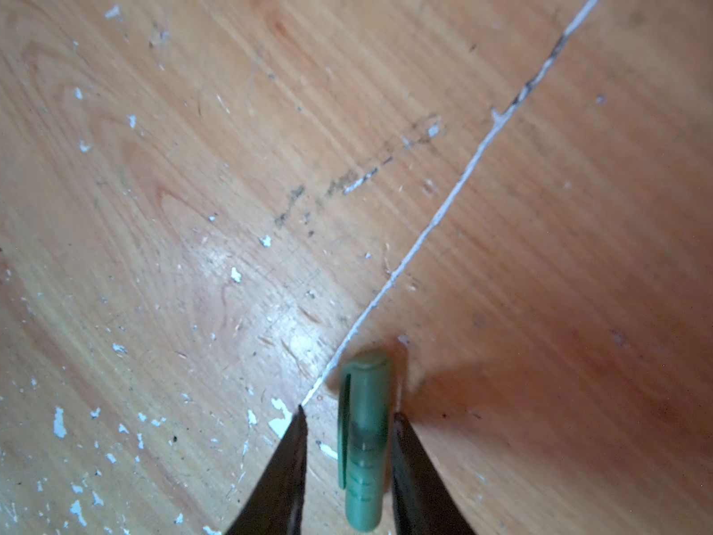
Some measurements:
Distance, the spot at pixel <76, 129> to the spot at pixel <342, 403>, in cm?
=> I get 14.2 centimeters.
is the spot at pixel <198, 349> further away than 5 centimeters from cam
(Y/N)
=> Y.
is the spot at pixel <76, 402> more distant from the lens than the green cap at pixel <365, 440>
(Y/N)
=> Y.
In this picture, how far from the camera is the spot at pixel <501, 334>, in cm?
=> Close to 8.9 centimeters.
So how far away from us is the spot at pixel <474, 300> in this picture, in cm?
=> 8.8 centimeters from the camera.
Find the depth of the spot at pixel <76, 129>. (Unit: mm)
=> Roughly 114 millimeters.
